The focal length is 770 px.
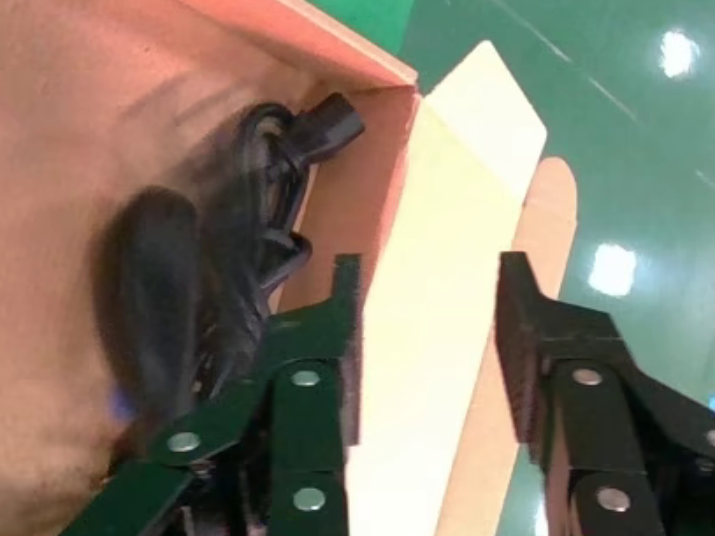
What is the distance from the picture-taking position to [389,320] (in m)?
0.413

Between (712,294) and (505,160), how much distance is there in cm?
170.1

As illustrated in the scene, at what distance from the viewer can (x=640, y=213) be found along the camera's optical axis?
169.4cm

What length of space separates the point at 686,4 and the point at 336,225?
69.02 inches

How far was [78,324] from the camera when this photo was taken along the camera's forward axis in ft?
0.997

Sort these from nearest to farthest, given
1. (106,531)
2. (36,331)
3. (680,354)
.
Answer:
(106,531) → (36,331) → (680,354)

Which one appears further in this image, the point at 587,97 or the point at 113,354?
the point at 587,97

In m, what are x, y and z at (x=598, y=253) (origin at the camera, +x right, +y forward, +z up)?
(0.510, 1.601, 0.029)

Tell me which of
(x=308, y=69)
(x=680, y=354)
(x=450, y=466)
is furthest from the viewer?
(x=680, y=354)

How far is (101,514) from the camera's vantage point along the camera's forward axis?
0.310 ft

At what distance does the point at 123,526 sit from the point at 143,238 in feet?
0.762

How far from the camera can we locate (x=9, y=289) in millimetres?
286

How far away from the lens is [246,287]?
1.088ft

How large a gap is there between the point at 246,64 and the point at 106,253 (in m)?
0.105

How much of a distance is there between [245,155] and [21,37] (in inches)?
3.96

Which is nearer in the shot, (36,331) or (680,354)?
(36,331)

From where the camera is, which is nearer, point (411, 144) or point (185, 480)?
point (185, 480)

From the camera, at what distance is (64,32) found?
0.290m

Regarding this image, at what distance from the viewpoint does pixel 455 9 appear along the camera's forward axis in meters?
1.314

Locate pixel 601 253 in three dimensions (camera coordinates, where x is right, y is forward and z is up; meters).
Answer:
(0.519, 1.605, 0.029)

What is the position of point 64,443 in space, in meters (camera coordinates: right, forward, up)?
(-0.114, 0.303, -0.069)

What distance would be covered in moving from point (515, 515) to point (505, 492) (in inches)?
1.18

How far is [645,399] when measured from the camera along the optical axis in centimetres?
10.9
